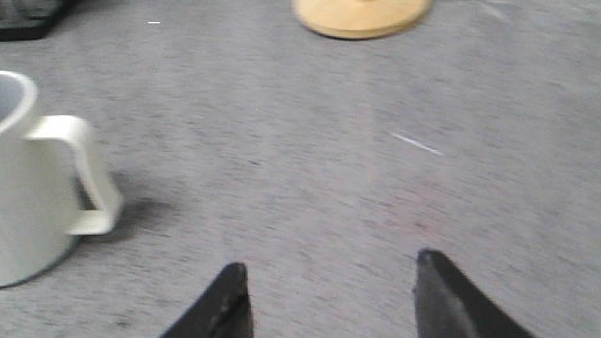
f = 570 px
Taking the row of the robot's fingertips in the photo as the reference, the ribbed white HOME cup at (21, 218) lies above it.
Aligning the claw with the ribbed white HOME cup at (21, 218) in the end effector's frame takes 6in left and 3in down.
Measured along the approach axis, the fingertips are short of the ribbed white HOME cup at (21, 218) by 7in.
